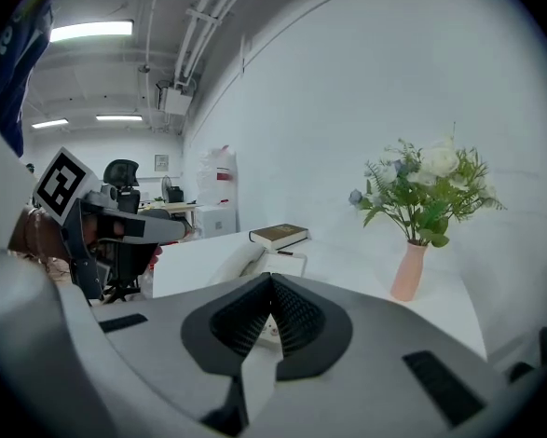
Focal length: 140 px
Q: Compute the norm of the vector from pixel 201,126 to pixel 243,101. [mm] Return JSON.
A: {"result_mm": 1630}
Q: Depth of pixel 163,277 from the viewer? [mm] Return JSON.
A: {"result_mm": 315}
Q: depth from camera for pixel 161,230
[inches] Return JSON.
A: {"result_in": 4.5}
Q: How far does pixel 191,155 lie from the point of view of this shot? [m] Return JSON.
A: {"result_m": 2.809}
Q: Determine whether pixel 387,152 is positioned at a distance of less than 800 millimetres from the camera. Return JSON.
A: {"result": true}
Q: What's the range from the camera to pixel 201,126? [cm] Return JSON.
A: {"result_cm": 202.8}
